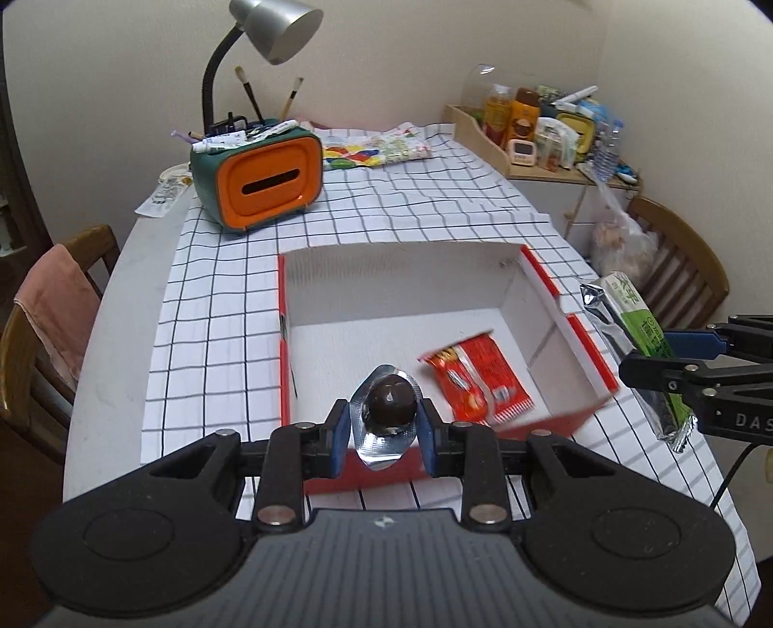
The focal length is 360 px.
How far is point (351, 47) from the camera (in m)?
0.732
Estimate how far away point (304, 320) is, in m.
0.422
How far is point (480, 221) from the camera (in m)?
0.630
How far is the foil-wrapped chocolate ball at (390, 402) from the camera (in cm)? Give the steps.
True size ≈ 2.6 cm
Edge pixels: (390, 375), (390, 435)
Size in the image = 435 - 375 = 60 px
Distance = focal length × true size / size in the image = 360 × 2.6 / 60 = 15.6 cm
